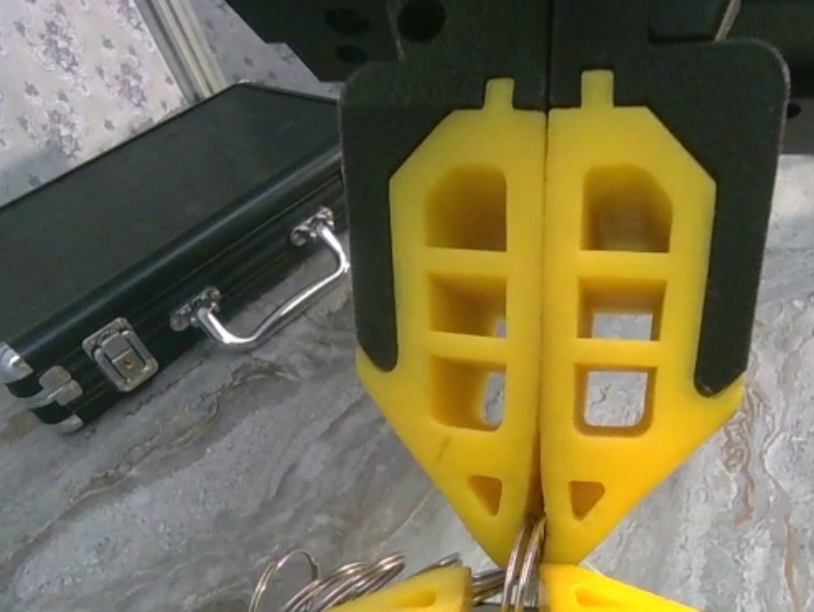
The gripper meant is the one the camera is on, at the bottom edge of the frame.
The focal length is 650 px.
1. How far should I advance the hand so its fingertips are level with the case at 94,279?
About 27.8 centimeters.
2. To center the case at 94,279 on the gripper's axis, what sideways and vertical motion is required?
Move 23.2 centimeters to the left and 4.5 centimeters down.
